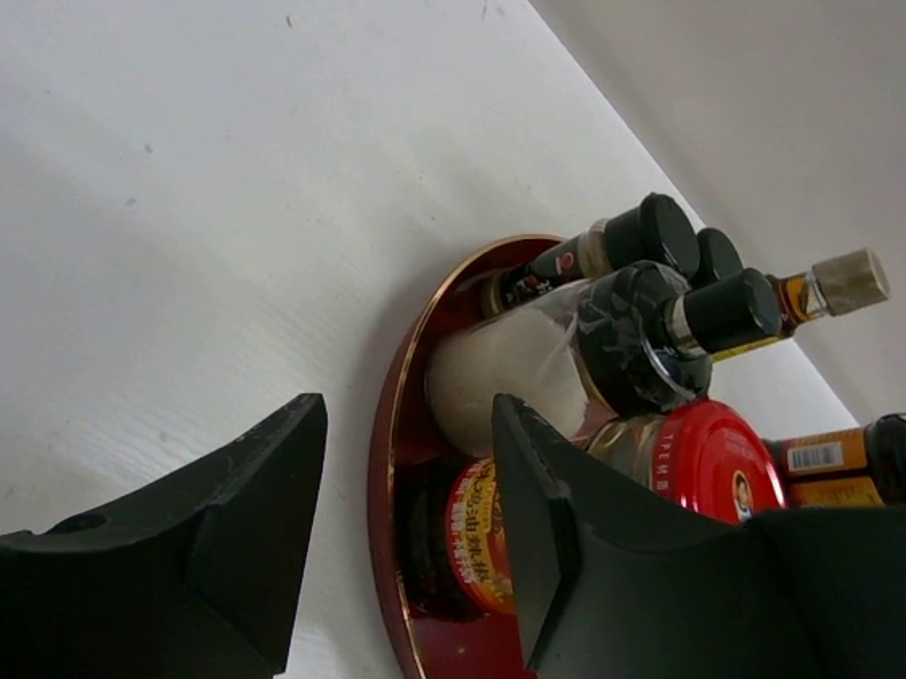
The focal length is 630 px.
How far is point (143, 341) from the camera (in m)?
0.217
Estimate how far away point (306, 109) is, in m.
0.298
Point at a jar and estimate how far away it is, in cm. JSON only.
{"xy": [604, 349], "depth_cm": 21.8}
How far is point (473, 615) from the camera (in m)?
0.232
